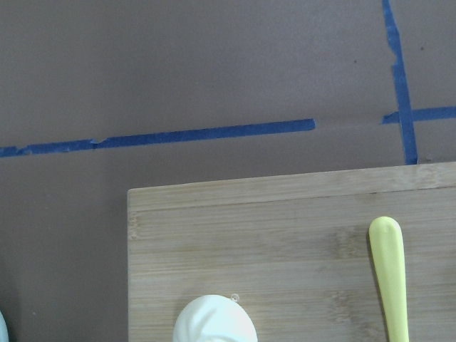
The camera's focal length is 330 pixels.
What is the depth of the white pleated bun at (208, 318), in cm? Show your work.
Physical size ≈ 5.1 cm
Edge pixels: (177, 318), (249, 318)
Apparent size = 249 − 177 = 72 px
Depth = focal length × physical size / apparent size = 330 × 5.1 / 72 = 23.4 cm
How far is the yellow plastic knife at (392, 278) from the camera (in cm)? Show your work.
Physical size ≈ 2.1 cm
Edge pixels: (376, 281), (406, 277)
Apparent size = √((406 − 376)² + (281 − 277)²) = 30 px
Depth = focal length × physical size / apparent size = 330 × 2.1 / 30 = 23.1 cm
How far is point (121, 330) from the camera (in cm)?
27.2
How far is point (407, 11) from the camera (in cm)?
28.3
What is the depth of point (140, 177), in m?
0.292
